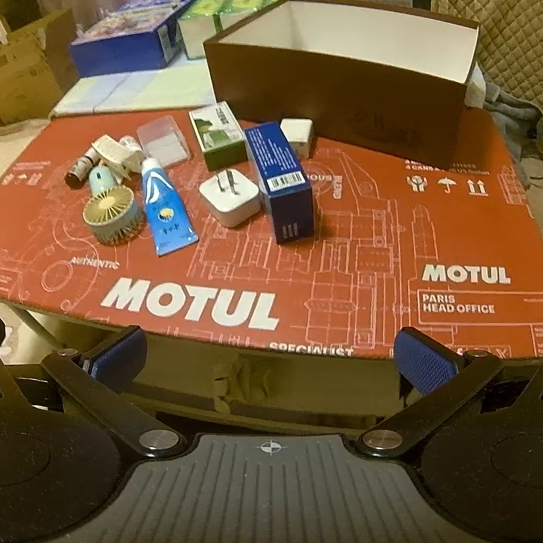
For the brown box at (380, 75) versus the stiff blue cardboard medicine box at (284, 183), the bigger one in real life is the brown box.
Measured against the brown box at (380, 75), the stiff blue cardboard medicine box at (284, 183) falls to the left in the image.
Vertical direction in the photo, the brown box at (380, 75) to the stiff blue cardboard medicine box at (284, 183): down.
